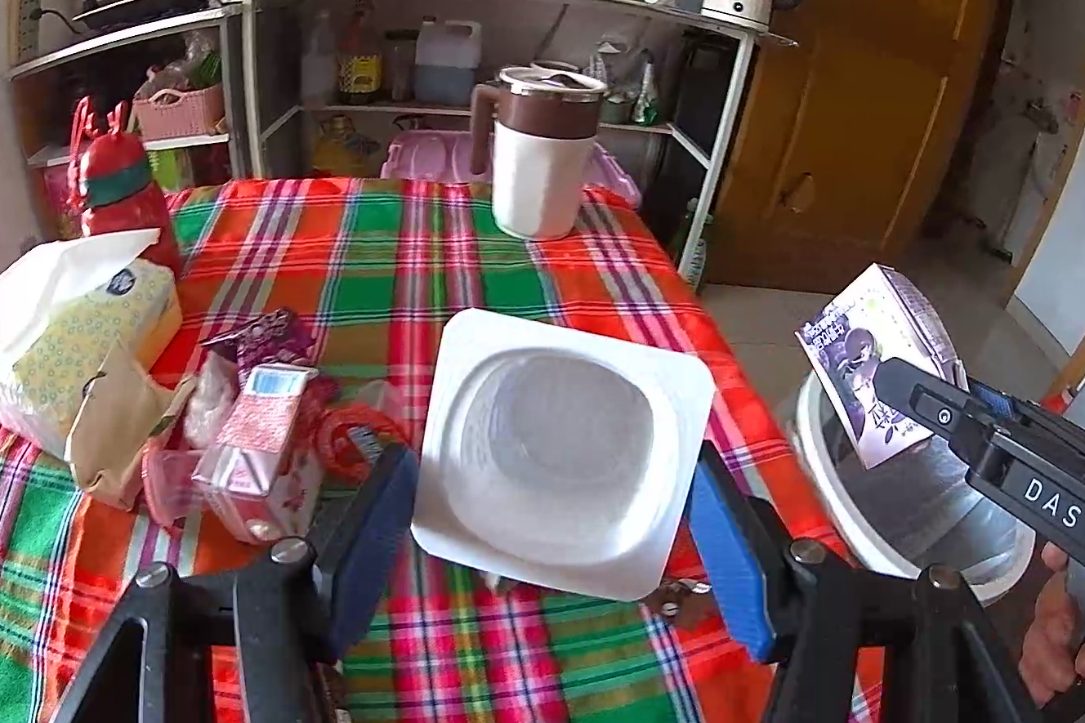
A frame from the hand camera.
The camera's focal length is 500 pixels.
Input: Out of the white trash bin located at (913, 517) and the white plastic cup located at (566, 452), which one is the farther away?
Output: white trash bin
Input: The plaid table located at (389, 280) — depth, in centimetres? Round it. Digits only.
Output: 35
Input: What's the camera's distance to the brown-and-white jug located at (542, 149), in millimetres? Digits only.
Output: 369
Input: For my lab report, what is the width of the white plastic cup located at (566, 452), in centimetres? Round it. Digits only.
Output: 6
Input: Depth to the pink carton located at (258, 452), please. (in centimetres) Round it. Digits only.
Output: 17
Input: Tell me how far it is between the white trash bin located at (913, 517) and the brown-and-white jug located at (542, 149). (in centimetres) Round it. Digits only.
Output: 47
